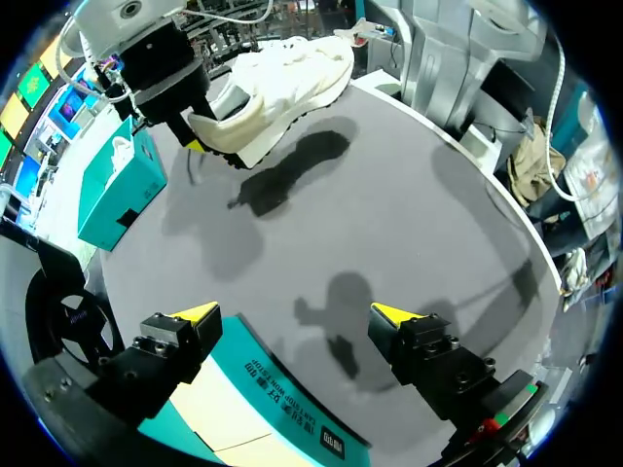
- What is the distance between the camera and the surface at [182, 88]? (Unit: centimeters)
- ~10.6 centimetres
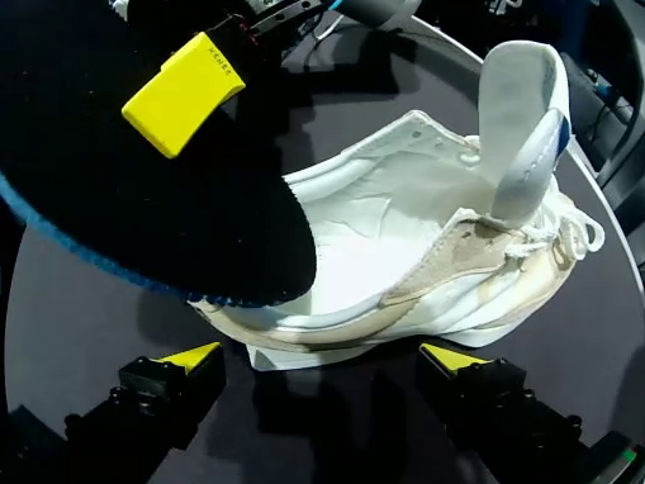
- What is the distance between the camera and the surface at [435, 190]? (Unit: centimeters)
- ~13.7 centimetres
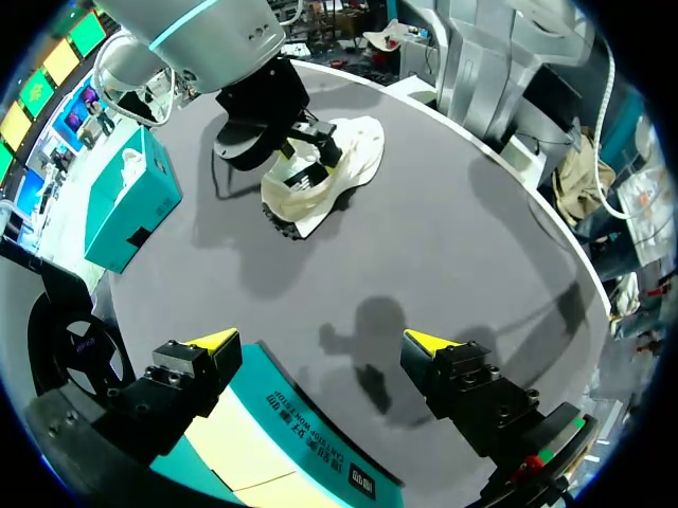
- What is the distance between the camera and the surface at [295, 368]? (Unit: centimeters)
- ~30.7 centimetres
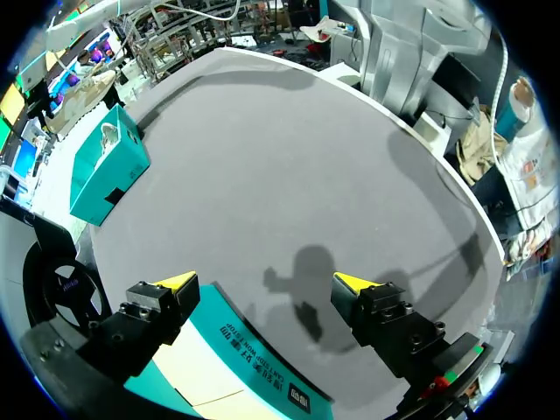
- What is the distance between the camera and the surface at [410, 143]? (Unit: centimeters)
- ~37.7 centimetres
